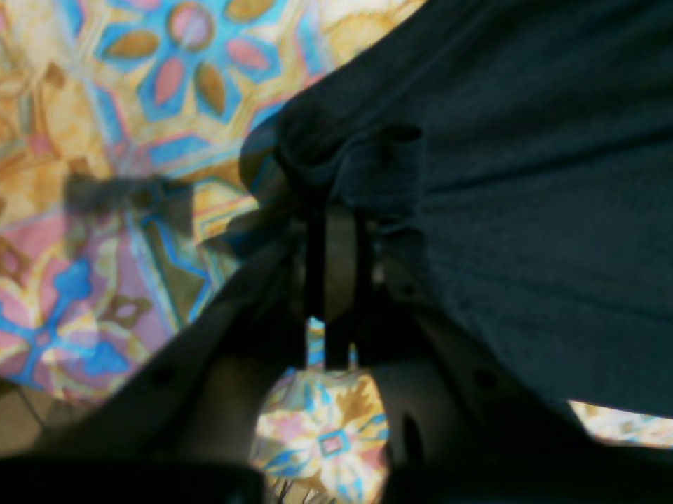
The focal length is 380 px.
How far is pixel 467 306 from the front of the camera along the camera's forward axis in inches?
6.08

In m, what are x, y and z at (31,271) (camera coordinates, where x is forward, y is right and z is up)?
(0.143, -0.116, -0.008)

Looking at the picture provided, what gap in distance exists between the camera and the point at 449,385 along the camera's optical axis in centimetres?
6.3

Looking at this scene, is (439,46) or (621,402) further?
(621,402)

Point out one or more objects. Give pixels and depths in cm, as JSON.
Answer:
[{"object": "patterned table", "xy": [17, 139], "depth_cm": 13.7}, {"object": "t-shirt", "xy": [578, 211], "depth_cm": 15.4}]

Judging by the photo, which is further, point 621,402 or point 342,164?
point 621,402

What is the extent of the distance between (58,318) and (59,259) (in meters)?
0.023

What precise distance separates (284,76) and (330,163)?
0.044 m

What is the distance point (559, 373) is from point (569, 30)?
0.454ft

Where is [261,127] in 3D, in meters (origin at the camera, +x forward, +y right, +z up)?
(0.147, -0.029, 0.048)

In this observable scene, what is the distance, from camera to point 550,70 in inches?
5.67

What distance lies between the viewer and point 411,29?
142 millimetres

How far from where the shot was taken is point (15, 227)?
140 mm

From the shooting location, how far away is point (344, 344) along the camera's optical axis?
0.100 m

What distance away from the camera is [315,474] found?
0.168 m

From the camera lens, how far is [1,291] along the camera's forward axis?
0.466ft

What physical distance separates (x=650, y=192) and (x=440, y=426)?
0.154 metres
